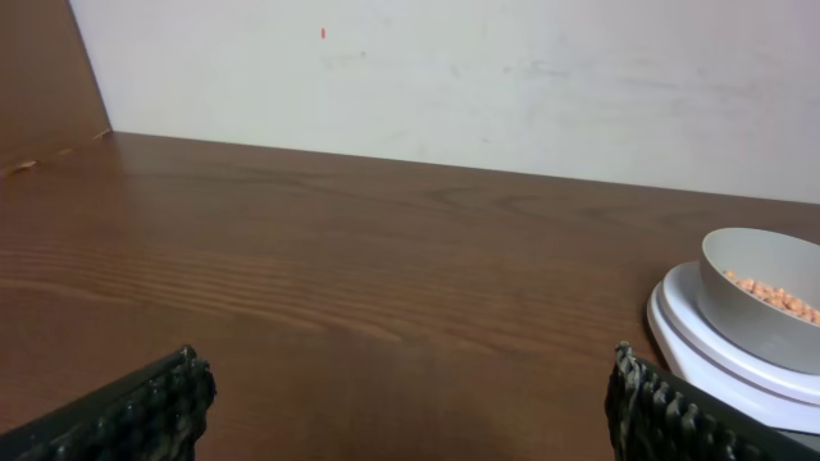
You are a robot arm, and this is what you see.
Input: Right or left: which way to slide the gripper toward the bowl @ (764,255)? Reply in plain English.
Output: In this image, the bowl @ (764,255) sits on the gripper's right.
Input: Right or left: which way to slide the gripper toward the white scale @ (773,392)? Reply in plain English.
Output: In this image, the white scale @ (773,392) sits on the gripper's right.
Input: How far away along the pointing direction is the bowl @ (764,255) from the gripper fingertips, in mm? Reply in plain English.
Output: Projected onto the approach axis, the distance from the fingertips to the bowl @ (764,255) comes to 216 mm.
